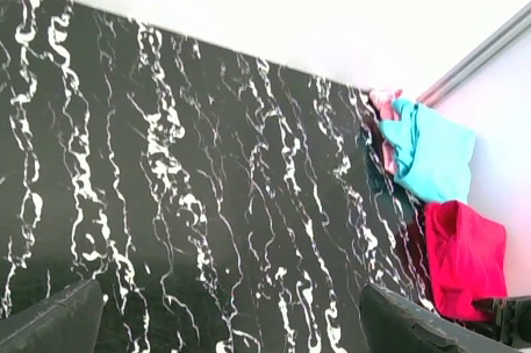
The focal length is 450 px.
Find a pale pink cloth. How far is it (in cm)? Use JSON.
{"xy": [381, 98], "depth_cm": 92.7}
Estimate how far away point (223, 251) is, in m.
0.564
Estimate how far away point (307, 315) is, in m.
0.585
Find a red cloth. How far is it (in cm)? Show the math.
Position in the image: (466, 242)
Endpoints: (464, 204), (467, 319)
Apparent size = √((467 − 464)² + (319 − 204)²) = 115 px
Actual size ≈ 19.6 cm
Depth = focal length × actual size / apparent size = 450 × 19.6 / 115 = 76.7 cm
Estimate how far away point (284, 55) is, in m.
0.812
